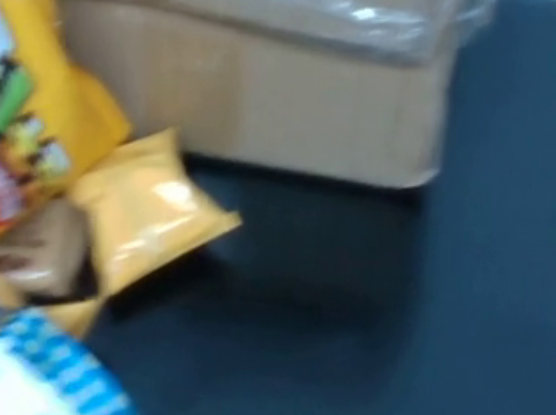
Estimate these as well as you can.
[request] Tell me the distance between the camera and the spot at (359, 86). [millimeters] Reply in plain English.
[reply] It's roughly 521 mm from the lens.
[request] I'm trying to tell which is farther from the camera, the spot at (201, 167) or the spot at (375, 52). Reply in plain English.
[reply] The spot at (201, 167) is further away.
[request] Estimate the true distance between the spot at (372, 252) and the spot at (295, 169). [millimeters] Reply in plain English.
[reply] I get 66 mm.
